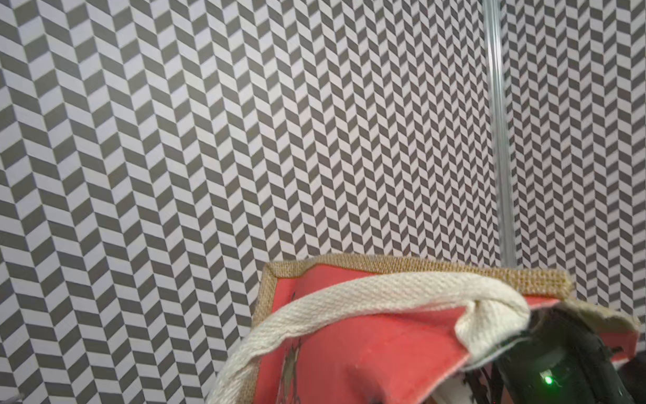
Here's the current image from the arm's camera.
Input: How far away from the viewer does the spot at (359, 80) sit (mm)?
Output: 706 millimeters
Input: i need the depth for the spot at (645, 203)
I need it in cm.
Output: 63 centimeters
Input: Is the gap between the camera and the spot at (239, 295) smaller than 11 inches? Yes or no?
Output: no
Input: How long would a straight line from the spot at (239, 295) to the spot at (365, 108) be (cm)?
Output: 41 centimeters
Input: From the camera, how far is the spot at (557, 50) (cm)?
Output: 72 centimeters
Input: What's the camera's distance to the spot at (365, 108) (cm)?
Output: 72 centimeters
